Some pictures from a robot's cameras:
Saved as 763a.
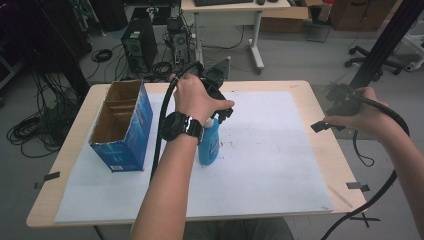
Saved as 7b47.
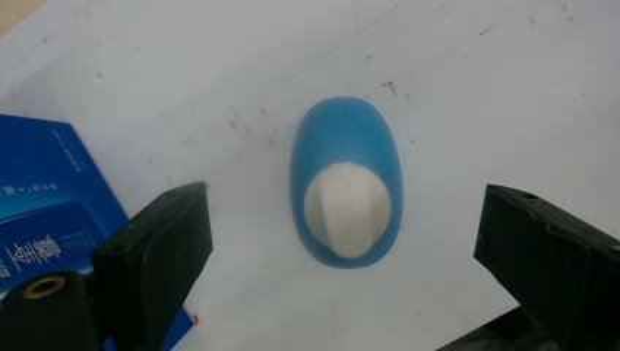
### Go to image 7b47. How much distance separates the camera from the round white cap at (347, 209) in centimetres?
Approx. 11.1 cm.

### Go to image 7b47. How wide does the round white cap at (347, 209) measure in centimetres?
Approx. 3.1 cm.

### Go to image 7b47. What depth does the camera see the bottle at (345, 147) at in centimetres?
Approx. 13.5 cm.

